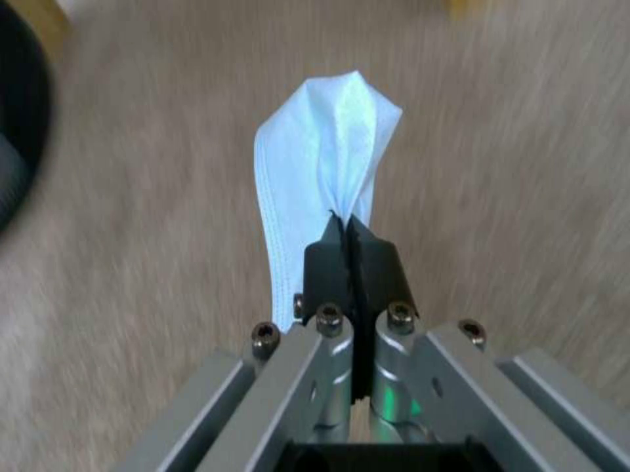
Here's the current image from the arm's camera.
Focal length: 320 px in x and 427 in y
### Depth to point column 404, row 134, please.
322 mm

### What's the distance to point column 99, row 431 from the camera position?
300 mm

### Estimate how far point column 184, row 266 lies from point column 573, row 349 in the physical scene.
357 mm

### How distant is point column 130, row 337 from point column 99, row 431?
71 mm

